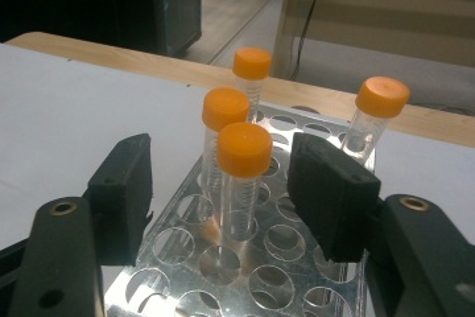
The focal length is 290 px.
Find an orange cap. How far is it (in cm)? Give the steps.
Location: (384, 94)
Edge pixels: (362, 87), (401, 106)
Size in the image = √((401 - 362)² + (106 - 87)²) = 43 px
Real size ≈ 1.9 cm
Distance from the camera = focal length × real size / size in the image = 290 × 1.9 / 43 = 12.8 cm
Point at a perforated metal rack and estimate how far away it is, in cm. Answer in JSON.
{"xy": [203, 274], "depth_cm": 12.7}
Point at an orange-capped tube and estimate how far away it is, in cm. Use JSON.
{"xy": [244, 139], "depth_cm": 10.5}
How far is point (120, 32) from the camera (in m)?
1.399
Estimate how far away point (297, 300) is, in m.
0.118
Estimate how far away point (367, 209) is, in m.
0.075
